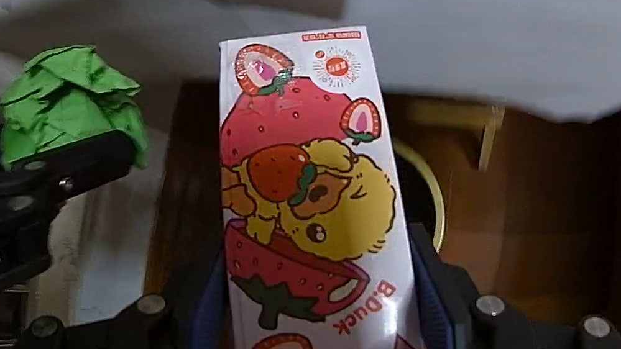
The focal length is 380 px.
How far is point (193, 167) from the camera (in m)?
0.860
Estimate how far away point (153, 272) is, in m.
0.766
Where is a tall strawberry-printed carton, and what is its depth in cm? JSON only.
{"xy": [316, 238], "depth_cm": 10.0}
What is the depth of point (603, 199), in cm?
58.9
